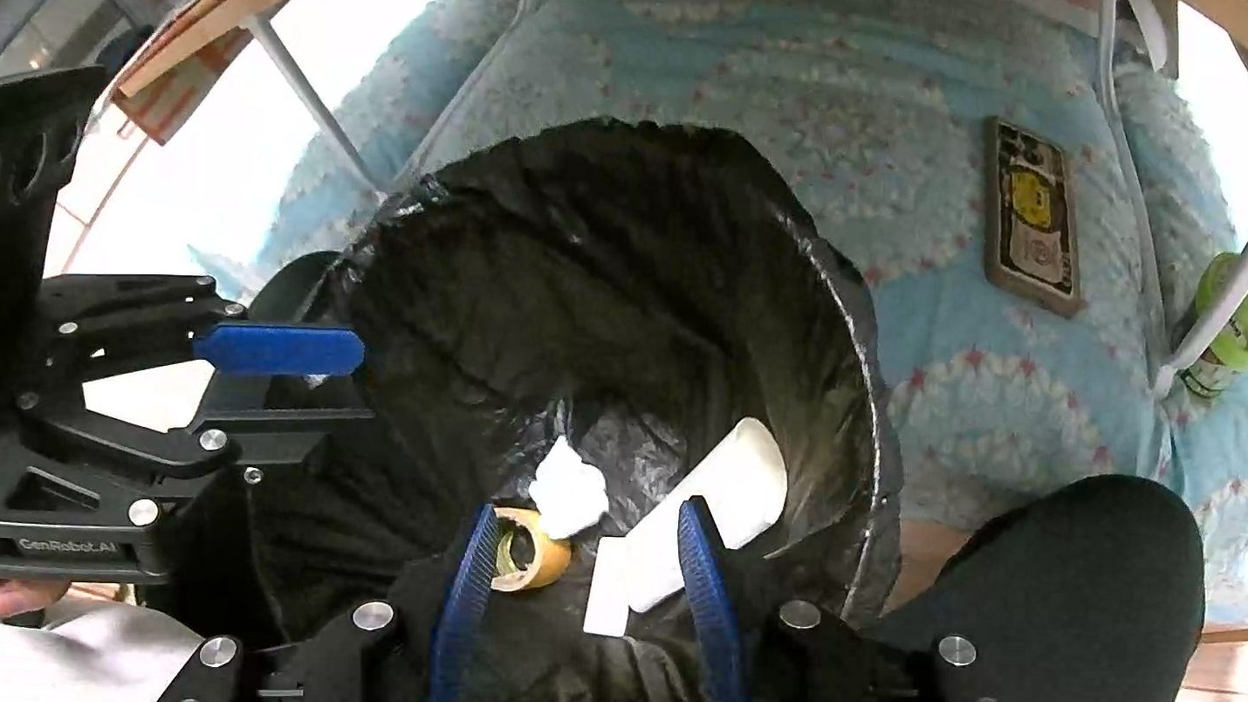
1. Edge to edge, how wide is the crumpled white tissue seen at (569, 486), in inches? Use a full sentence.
In reality, the crumpled white tissue seen at (569, 486) is 1.9 in wide.
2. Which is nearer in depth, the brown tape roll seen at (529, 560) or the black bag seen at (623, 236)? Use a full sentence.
Looking at the brown tape roll seen at (529, 560) and the black bag seen at (623, 236), the camera sits closer to the black bag.
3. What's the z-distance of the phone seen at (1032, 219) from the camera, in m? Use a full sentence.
The camera sees the phone seen at (1032, 219) at a depth of 0.262 m.
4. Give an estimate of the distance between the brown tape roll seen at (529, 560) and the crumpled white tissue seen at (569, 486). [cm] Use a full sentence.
The straight-line distance between the brown tape roll seen at (529, 560) and the crumpled white tissue seen at (569, 486) is 4.7 cm.
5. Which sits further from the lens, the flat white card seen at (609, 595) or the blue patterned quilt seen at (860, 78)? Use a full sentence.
Between the blue patterned quilt seen at (860, 78) and the flat white card seen at (609, 595), the greater distance from the camera belongs to the blue patterned quilt.
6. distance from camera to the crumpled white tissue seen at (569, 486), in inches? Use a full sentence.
Relative to the camera, the crumpled white tissue seen at (569, 486) sits at a depth of 11.6 in.
